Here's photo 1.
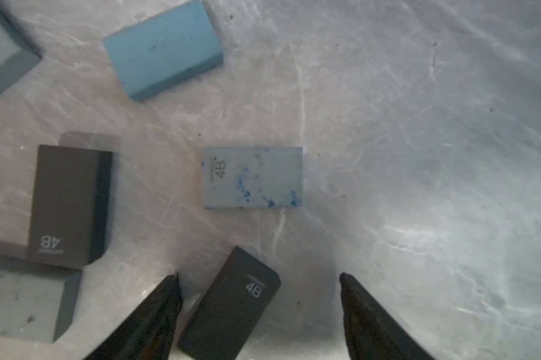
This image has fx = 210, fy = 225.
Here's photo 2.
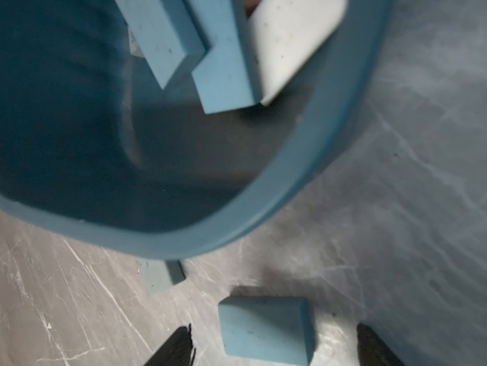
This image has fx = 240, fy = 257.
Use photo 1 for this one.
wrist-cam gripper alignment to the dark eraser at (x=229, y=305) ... 14mm to the left, 3mm down
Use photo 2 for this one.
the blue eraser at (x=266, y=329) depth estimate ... 107mm
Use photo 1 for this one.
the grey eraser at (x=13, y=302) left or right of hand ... Left
